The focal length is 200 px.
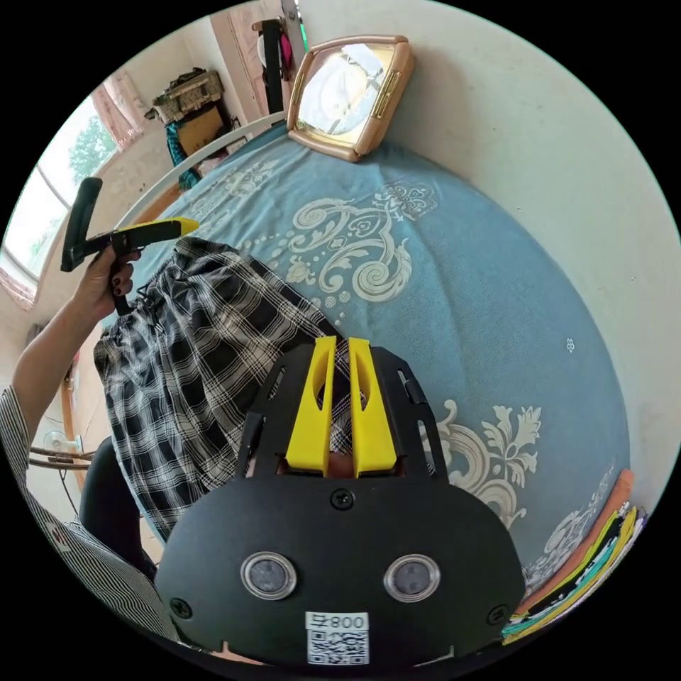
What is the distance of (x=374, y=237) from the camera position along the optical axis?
0.27 meters

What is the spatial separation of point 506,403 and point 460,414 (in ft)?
0.23

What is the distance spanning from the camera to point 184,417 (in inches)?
8.68

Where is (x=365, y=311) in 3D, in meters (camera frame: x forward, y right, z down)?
(0.247, 0.027, -0.042)

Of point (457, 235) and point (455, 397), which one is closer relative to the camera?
point (455, 397)

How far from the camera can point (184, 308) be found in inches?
10.29

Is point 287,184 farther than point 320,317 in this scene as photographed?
Yes

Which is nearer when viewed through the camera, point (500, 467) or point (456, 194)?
point (500, 467)

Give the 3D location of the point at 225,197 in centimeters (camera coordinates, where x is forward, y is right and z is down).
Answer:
(34.3, -28.1, -35.0)

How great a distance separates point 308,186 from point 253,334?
31.5 centimetres

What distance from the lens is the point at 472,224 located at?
10.27 inches

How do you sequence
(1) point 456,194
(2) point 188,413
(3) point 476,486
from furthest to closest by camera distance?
(1) point 456,194 > (2) point 188,413 > (3) point 476,486

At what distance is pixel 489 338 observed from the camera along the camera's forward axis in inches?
8.66

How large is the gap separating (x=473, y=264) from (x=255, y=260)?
0.34m

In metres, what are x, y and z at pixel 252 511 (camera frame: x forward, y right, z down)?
(0.039, -0.025, 0.045)

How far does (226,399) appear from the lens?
8.87 inches

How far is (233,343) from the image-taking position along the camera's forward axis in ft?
0.80

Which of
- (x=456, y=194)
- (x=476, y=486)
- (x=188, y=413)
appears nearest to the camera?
(x=476, y=486)

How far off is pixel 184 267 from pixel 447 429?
19.11 inches

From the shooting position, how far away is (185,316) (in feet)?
0.84

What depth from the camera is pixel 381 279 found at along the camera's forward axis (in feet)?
0.83

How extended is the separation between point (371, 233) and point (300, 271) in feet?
0.41

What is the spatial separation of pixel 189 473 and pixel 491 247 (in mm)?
591
